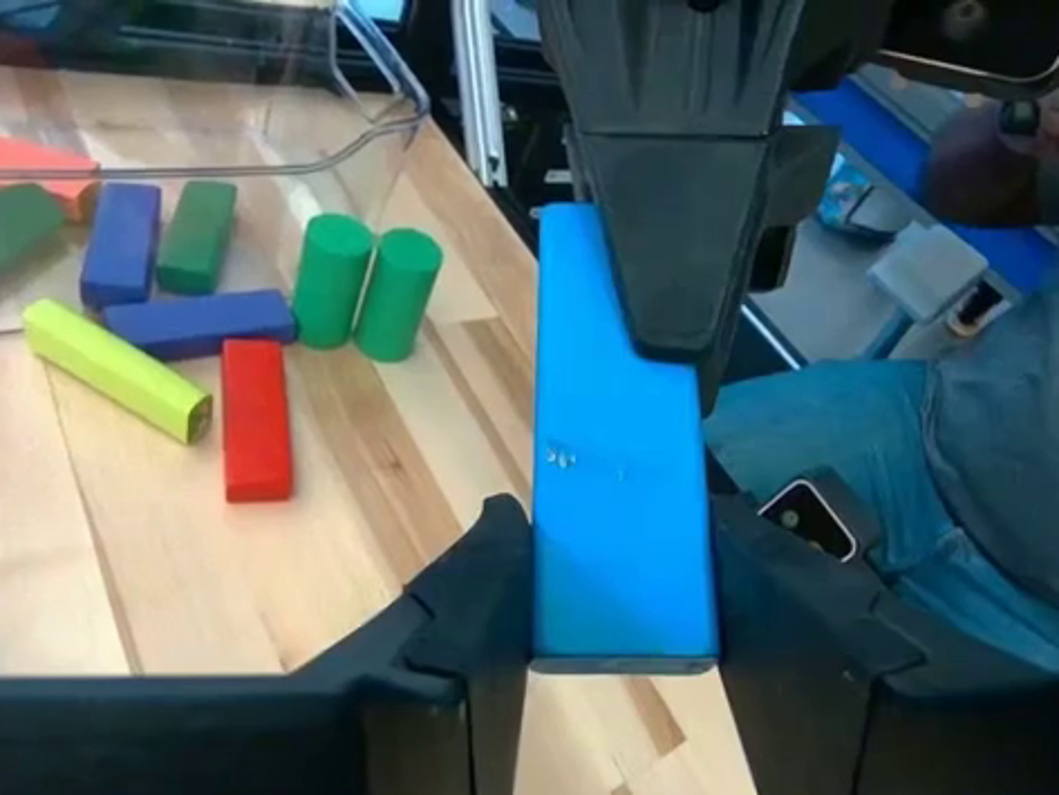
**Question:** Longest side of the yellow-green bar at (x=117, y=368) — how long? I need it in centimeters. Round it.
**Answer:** approx. 8 cm

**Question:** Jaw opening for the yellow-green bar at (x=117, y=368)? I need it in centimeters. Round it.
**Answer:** approx. 2 cm

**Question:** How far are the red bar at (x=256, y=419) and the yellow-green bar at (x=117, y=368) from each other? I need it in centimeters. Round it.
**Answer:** approx. 5 cm

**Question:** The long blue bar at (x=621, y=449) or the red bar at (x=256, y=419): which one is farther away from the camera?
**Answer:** the red bar

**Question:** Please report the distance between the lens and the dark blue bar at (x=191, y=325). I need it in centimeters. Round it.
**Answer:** approx. 31 cm

